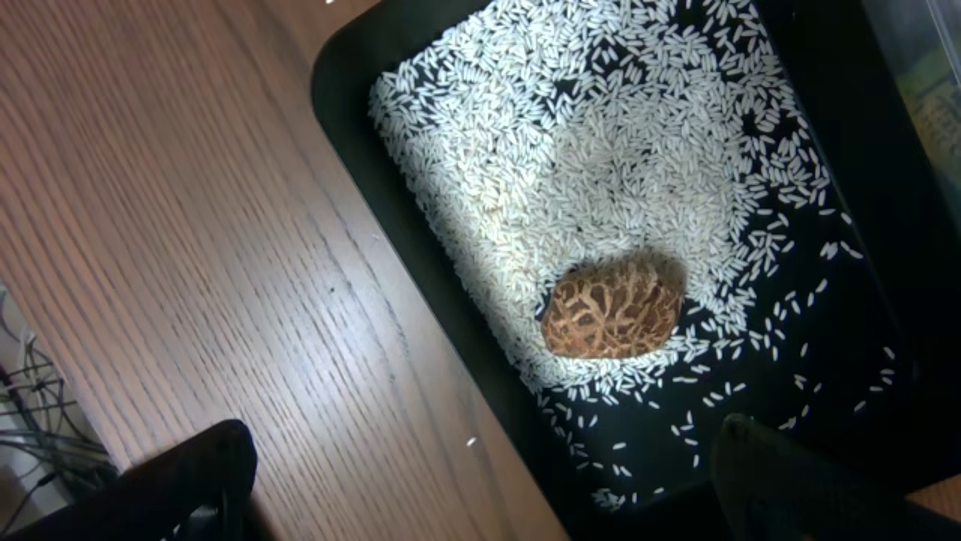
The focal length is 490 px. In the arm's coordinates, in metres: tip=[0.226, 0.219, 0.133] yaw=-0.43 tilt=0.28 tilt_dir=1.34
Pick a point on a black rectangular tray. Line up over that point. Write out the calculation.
Black rectangular tray: at (903, 448)
Spot straight below the gripper: (499, 290)
Gap right in the image ≈ 0.188 m
Gap up in the image ≈ -0.066 m
Image right, in the arm's axes = (cos(yaw), sin(yaw)) = (cos(-0.43), sin(-0.43)) = (0.909, -0.417)
Image up, in the arm's axes = (-sin(yaw), cos(yaw)) = (0.417, 0.909)
Move = gap right × image right + gap up × image up = 0.188 × (0.909, -0.417) + (-0.066) × (0.417, 0.909) = (0.143, -0.138) m
New position = tip + move = (0.226, 0.219) + (0.143, -0.138) = (0.369, 0.081) m
Distance to move = √(0.143² + (-0.138)²) = 0.199 m
Already lined up (within 0.02 m)? 0.199 ≥ 0.02, so no
